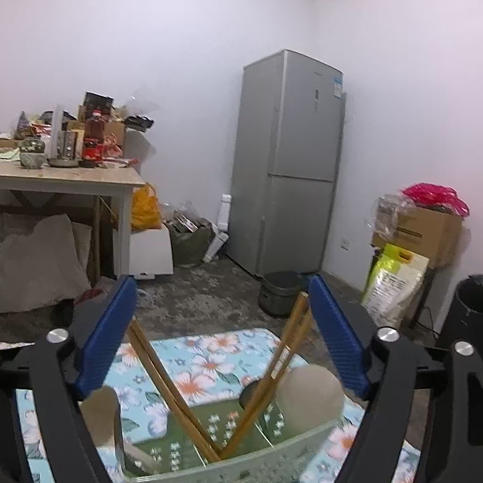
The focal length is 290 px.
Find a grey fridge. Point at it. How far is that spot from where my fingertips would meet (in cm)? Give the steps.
Where the fingertips would meet: pixel (223, 281), depth ≈ 13.1 cm
Grey fridge: pixel (291, 120), depth ≈ 184.6 cm
Forward = object depth - fingertip depth = 184.6 - 13.1 = 171.5 cm
Right of the fingertips ≈ 45.3 cm
Down from the fingertips ≈ -61.2 cm
Total distance = √(forward² + right² + down²) = √(171.5² + 45.3² + (-61.2)²) = 187.6 cm
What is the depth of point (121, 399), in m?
0.298
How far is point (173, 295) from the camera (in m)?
1.635
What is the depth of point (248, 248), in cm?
210.5
